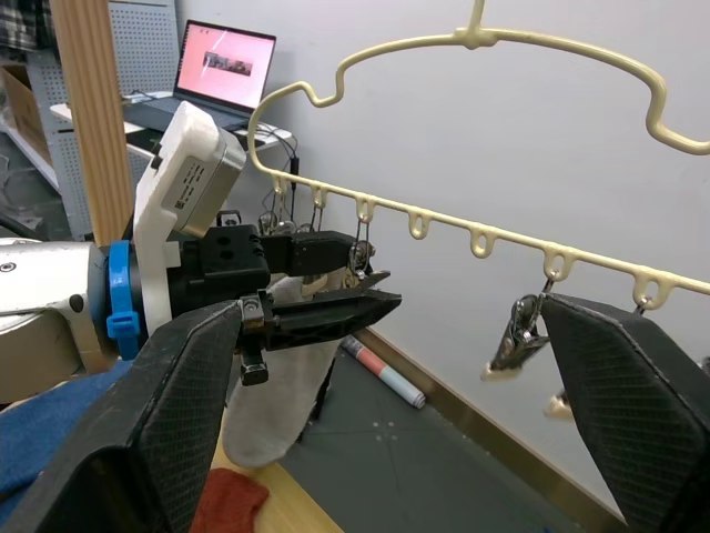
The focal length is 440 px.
Query: Quick one: the point at (94, 217) nearer the lens than the laptop at (226, 66)?
Result: yes
Query: Quick one: the point at (419, 384) nearer the lens than the point at (220, 290)?
Result: no
Query: Quick one: the point at (145, 231) nearer the lens than the point at (115, 139)?
Result: yes
Query: Depth estimate for the point at (14, 279), please. Reply in plain English.
Result: 160 millimetres, roughly.
Query: How far does the point at (220, 290) sit from the point at (419, 384)? Reply in plain English.
Result: Looks like 1081 millimetres.
Query: Camera distance of the point at (63, 271)? Reply in plain English.
Result: 167 millimetres.
